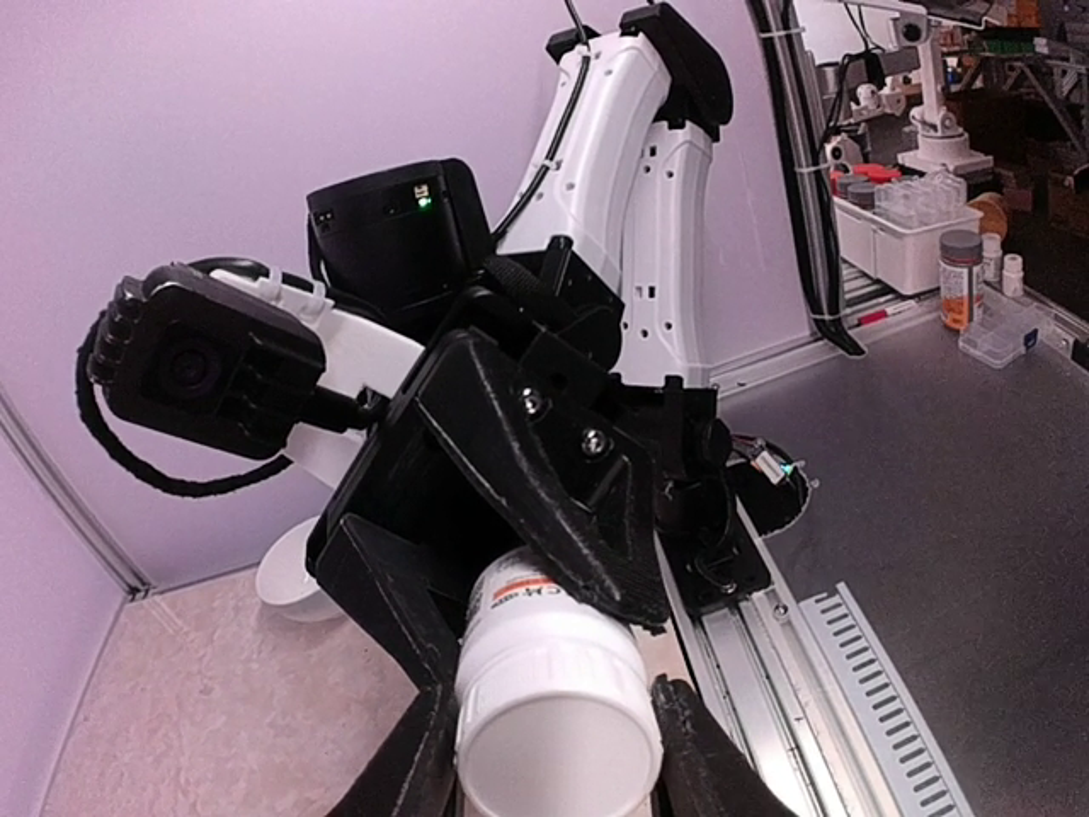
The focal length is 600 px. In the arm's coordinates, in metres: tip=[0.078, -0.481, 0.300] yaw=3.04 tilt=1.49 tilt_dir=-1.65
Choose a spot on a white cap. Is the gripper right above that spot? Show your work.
White cap: pixel (557, 724)
Going straight down, the gripper lands at: (554, 707)
Error right in the picture: about 0.008 m
Error up in the picture: about -0.016 m
Picture right, in the arm's axes = (cos(yaw), sin(yaw)) = (cos(3.04), sin(3.04)) = (-0.995, 0.101)
Picture up, in the arm's axes = (-sin(yaw), cos(yaw)) = (-0.101, -0.995)
Move = error right * picture right + error up * picture up = 0.008 * (-0.995, 0.101) + (-0.016) * (-0.101, -0.995) = (-0.006, 0.017) m
New position = tip + move = (0.078, -0.481) + (-0.006, 0.017) = (0.072, -0.464) m
Length of the move = sqrt((-0.006)^2 + 0.017^2) = 0.018 m
Lined up (within 0.02 m)? 0.018 < 0.02, so yes
